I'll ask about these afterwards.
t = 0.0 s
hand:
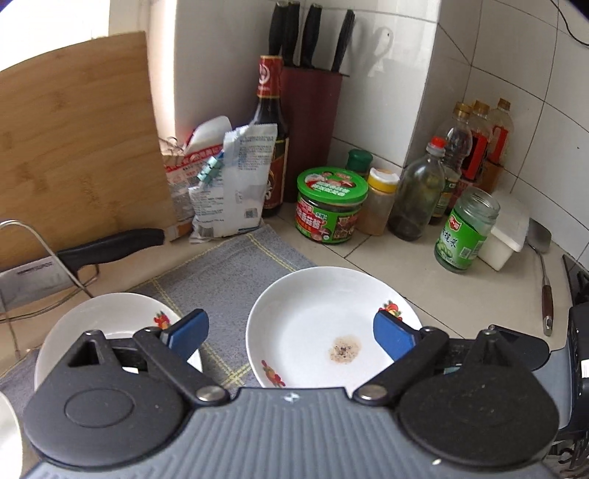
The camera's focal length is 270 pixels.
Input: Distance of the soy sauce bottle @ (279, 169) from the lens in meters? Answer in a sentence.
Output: Along the camera's viewing axis, the soy sauce bottle @ (279, 169) is 0.385 meters out.
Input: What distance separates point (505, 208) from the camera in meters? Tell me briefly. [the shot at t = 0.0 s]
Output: Looking through the camera, point (505, 208) is about 0.433 meters away.
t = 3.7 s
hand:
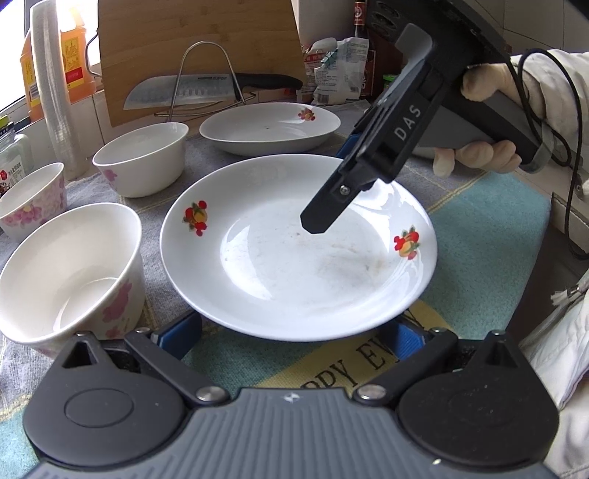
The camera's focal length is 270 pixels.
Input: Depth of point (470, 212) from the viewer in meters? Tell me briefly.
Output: Measured from the camera, point (470, 212) is 0.235 meters away.
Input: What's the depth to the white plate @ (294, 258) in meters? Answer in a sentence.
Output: The camera is separated from the white plate @ (294, 258) by 0.185 meters.
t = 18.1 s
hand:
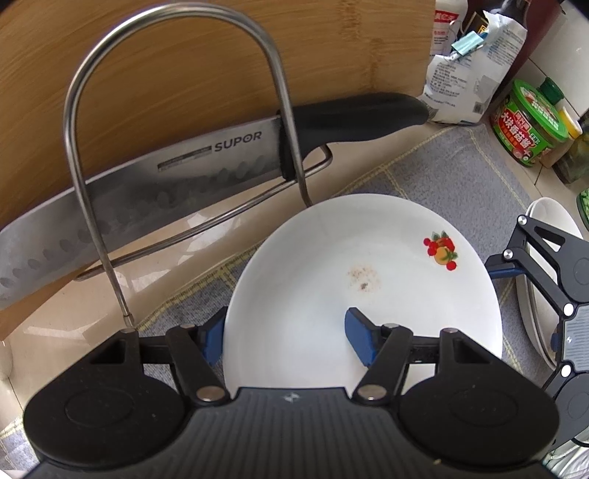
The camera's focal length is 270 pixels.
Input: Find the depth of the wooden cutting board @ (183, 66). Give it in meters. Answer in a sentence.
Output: The wooden cutting board @ (183, 66) is at a depth of 0.079 meters.
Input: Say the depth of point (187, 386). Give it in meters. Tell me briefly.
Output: Along the camera's viewing axis, point (187, 386) is 0.062 meters out.
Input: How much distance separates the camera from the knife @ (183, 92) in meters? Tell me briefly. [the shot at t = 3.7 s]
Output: The knife @ (183, 92) appears at a camera distance of 0.342 meters.
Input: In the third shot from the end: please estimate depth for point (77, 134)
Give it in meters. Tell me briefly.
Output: From the lens, point (77, 134) is about 0.202 meters away.
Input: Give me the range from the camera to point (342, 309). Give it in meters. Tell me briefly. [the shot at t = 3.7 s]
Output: The camera is separated from point (342, 309) by 0.152 meters.
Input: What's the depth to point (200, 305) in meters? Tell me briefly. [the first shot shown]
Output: Point (200, 305) appears at a camera distance of 0.292 meters.
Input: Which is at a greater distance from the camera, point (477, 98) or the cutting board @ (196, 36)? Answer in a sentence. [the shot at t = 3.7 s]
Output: Depth comparison of point (477, 98) and the cutting board @ (196, 36): the farther is the cutting board @ (196, 36).
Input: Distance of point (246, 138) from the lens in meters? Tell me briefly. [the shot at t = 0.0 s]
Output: The image puts point (246, 138) at a depth of 0.323 meters.
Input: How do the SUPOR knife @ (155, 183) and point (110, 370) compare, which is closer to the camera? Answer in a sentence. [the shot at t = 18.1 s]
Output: Of the SUPOR knife @ (155, 183) and point (110, 370), the shallower in depth is point (110, 370).
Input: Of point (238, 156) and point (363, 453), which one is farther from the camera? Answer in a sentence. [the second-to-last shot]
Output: Between point (363, 453) and point (238, 156), the one lying at greater depth is point (238, 156).
